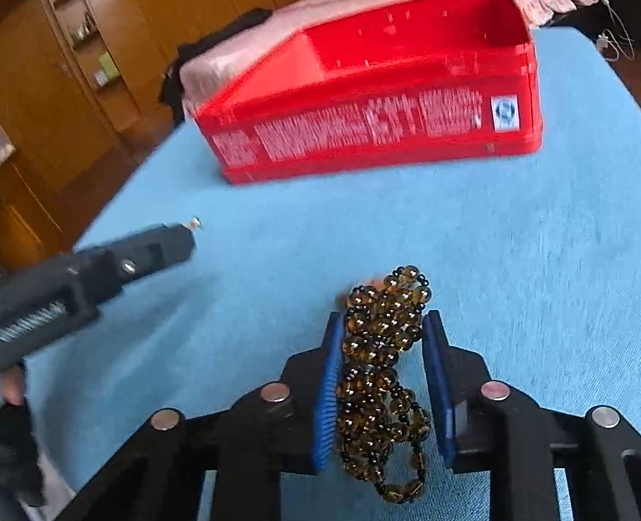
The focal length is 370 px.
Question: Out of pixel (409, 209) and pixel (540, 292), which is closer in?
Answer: pixel (540, 292)

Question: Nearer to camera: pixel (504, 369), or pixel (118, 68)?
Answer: pixel (504, 369)

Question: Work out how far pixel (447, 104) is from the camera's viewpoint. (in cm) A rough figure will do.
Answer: approximately 18 centimeters

